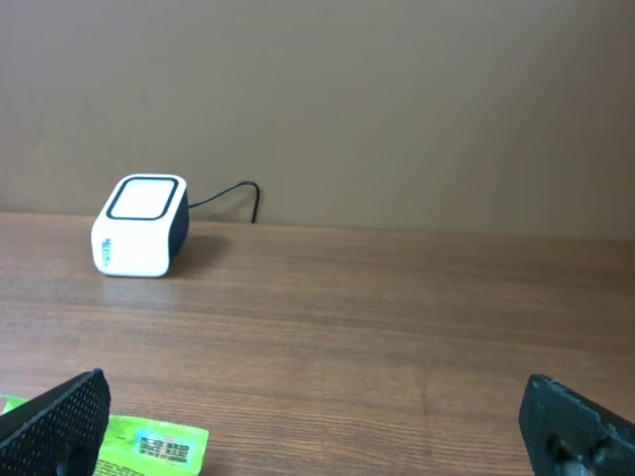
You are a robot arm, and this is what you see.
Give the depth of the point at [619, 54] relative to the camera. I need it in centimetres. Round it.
51 centimetres

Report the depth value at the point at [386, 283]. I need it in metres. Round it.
0.49 metres

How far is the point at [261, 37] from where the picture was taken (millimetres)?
531 millimetres

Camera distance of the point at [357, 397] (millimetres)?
338 millimetres

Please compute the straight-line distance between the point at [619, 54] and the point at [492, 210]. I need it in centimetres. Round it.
24 centimetres

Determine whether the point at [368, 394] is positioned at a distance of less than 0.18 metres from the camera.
no

